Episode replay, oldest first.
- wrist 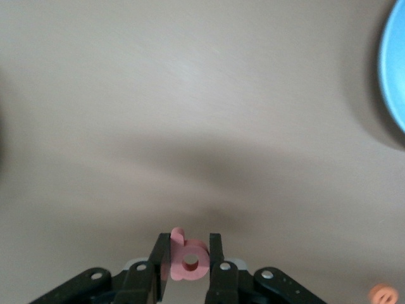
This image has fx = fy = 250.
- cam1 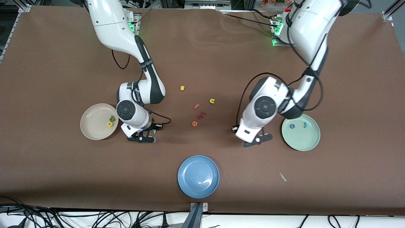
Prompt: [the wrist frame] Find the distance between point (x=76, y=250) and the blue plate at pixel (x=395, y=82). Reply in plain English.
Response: It comes to 37.3cm.

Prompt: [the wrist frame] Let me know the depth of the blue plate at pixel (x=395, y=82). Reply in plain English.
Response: I'd estimate 22.5cm.

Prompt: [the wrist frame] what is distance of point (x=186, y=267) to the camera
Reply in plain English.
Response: Roughly 15.2cm from the viewpoint.

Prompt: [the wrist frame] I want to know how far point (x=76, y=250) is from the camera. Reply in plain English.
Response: Its depth is about 27.9cm.

